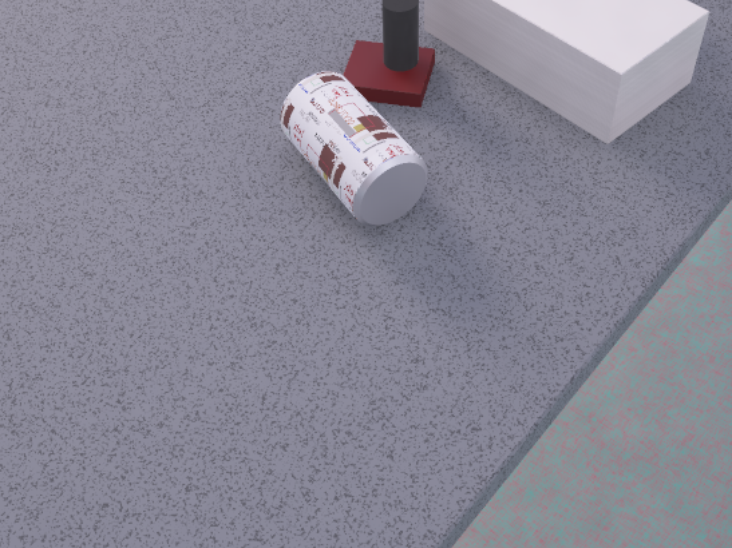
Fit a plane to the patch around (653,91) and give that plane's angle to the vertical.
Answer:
0°
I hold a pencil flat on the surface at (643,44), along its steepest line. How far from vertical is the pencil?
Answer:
90°
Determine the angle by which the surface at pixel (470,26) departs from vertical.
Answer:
0°
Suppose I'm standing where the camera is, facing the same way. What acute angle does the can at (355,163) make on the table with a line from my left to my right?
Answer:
58°
